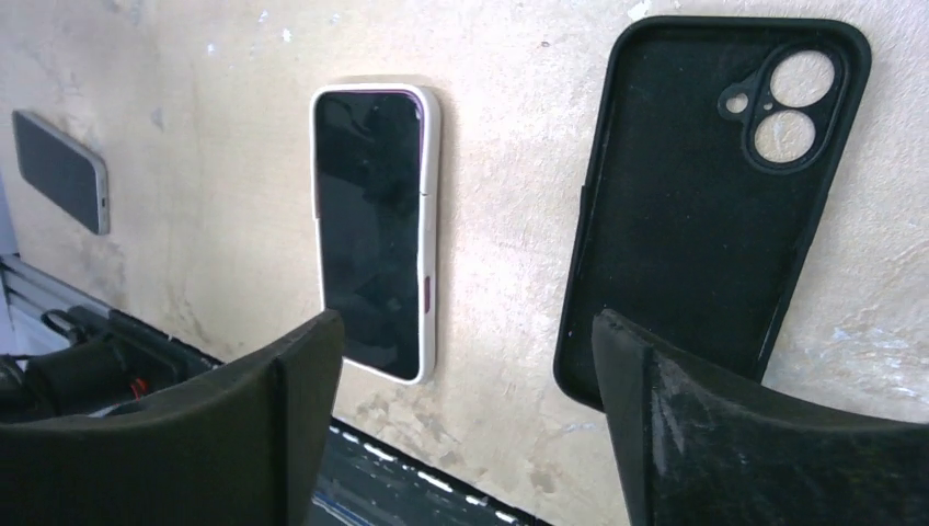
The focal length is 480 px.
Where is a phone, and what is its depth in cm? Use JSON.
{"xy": [373, 230], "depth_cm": 24.0}
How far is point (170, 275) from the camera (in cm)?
38.1
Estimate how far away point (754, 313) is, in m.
0.17
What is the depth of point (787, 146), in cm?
15.5
